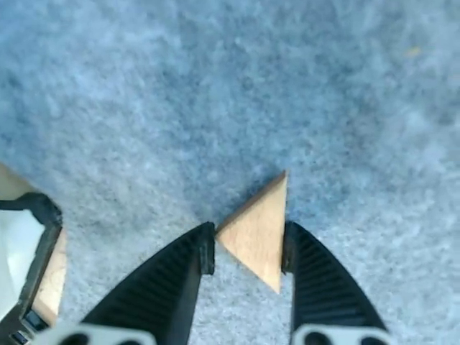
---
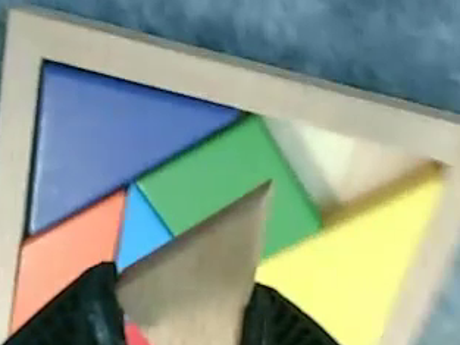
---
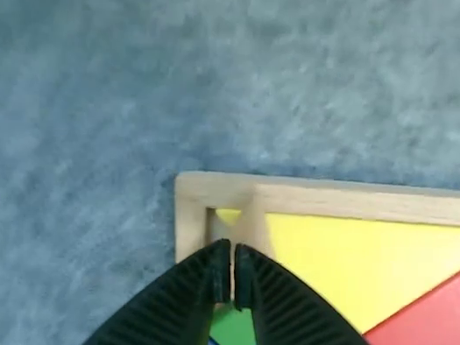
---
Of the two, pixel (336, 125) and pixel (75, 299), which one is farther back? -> Pixel (75, 299)
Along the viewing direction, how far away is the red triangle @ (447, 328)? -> 13.1 centimetres
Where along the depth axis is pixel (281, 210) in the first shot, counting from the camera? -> 11.0 centimetres
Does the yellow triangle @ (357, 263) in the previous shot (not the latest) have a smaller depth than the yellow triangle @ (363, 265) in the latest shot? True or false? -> False
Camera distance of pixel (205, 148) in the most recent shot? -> 13.6 centimetres
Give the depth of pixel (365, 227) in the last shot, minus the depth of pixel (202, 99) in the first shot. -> 2.4 centimetres
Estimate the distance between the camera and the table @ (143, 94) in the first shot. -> 10.2 centimetres
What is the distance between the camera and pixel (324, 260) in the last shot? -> 13.1 centimetres
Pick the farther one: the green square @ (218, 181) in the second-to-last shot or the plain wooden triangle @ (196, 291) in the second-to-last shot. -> The green square
